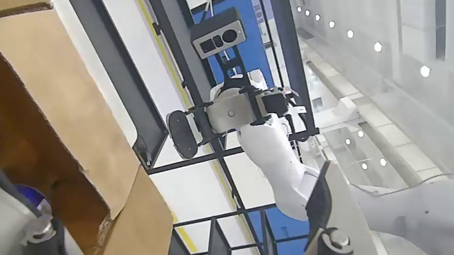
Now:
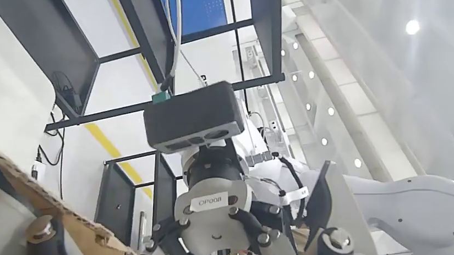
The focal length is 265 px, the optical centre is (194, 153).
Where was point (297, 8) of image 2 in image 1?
[357, 99]
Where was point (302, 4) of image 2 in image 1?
[362, 95]
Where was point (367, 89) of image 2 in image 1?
[450, 173]
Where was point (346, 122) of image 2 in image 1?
hidden
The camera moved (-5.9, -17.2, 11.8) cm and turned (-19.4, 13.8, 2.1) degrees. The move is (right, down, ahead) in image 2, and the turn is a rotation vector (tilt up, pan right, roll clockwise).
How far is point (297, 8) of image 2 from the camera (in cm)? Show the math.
Match in image 1: (357, 99)
Lens distortion: small
Without the rotation = (357, 99) rotated by (19.4, -13.8, -2.1) degrees = (290, 2)
Parallax in x = 290 - 297 = -7 px, too small to triangulate
Depth by eye ~ 516.7 cm
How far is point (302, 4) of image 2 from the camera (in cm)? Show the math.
Match in image 1: (362, 95)
Lens distortion: small
Without the rotation = (362, 95) rotated by (19.4, -13.8, -2.1) degrees = (295, -3)
Parallax in x = 295 - 302 = -7 px, too small to triangulate
Depth by eye ~ 514.3 cm
